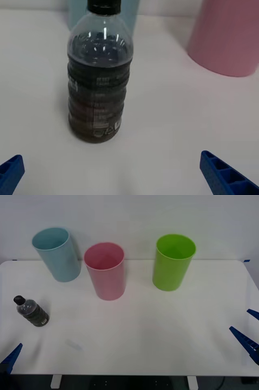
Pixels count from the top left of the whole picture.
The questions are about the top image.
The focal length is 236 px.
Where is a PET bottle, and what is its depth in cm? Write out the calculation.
Position in the image: (99, 80)
Endpoints: (68, 61), (131, 61)
Size in pixels = 131 - 68 = 63 px
True size ≈ 6.5 cm
Depth = focal length · true size / size in pixels = 236 · 6.5 / 63 = 24.3 cm
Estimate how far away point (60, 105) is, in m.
0.344
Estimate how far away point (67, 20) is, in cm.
56.2
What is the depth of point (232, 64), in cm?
43.8
